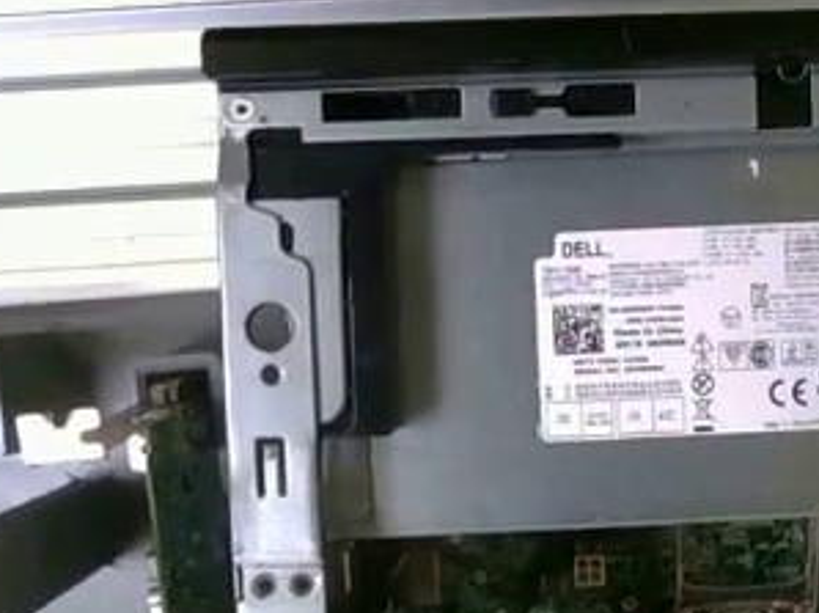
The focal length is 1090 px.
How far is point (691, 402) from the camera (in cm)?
22.3
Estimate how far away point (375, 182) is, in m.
0.21
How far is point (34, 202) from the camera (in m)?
0.37
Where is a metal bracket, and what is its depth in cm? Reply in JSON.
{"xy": [270, 419], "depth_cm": 20.6}
